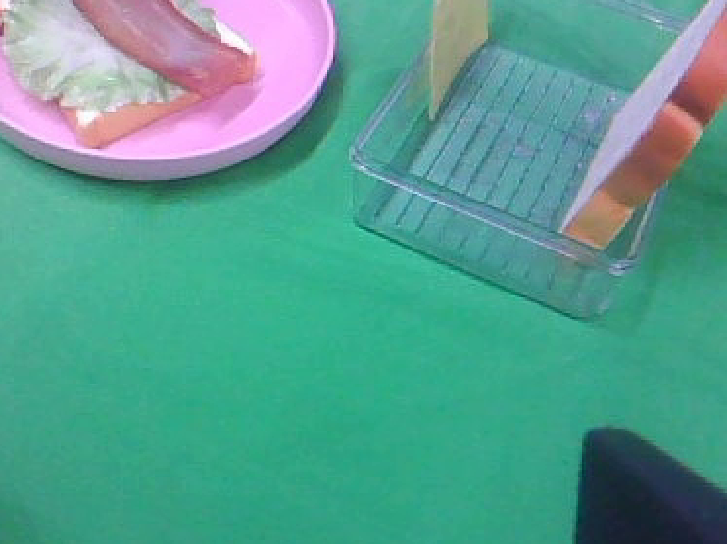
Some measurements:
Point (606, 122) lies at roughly 0.552 m from the camera.
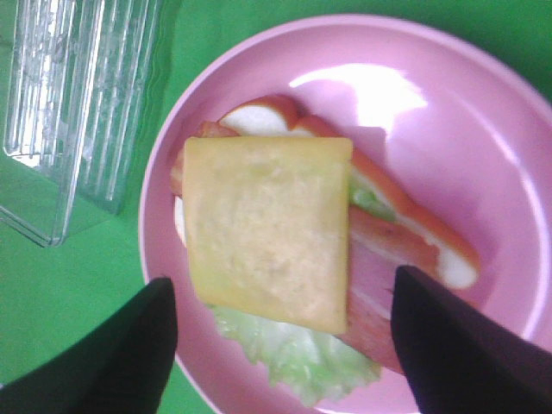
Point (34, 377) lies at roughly 0.072 m from the camera.
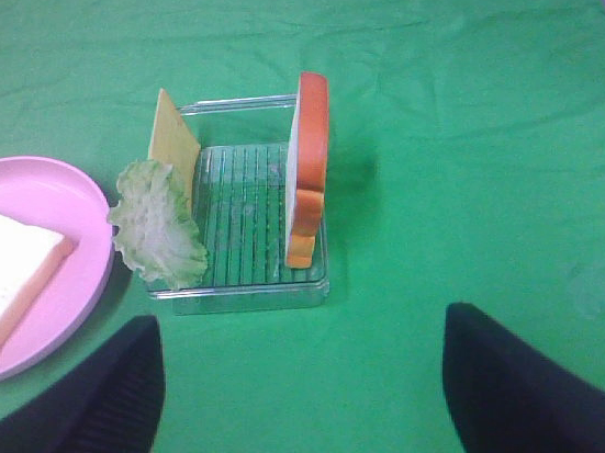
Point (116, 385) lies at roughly 0.093 m from the camera.
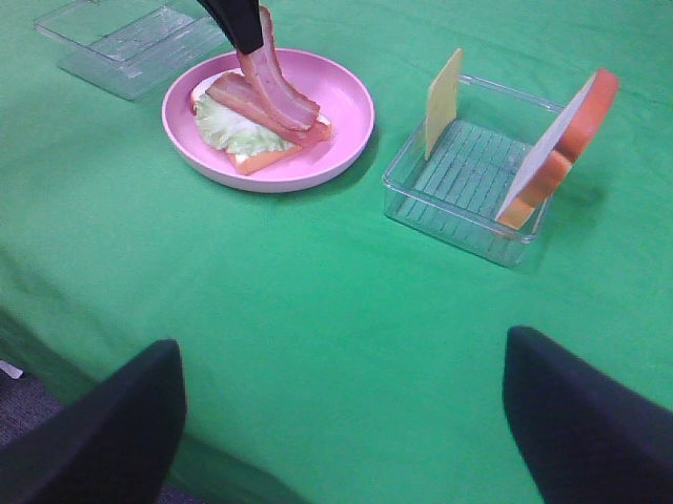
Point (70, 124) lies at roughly 0.521 m from the camera.
